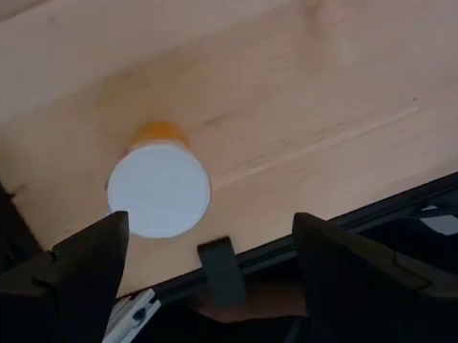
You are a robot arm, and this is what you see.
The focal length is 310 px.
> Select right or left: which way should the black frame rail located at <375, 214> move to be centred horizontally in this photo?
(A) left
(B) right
A
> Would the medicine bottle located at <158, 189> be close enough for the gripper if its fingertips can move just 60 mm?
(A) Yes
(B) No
A
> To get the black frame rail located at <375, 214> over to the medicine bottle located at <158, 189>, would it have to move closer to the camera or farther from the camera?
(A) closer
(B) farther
A
